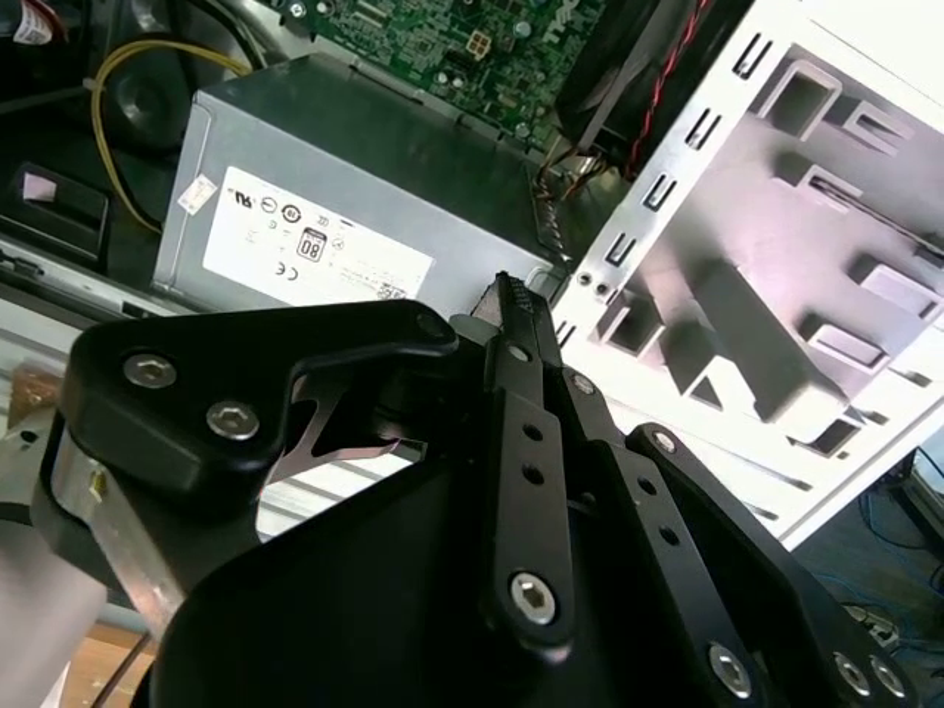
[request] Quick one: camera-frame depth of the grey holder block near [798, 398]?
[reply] 25.5 cm.
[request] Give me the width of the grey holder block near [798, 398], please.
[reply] 3.0 cm.
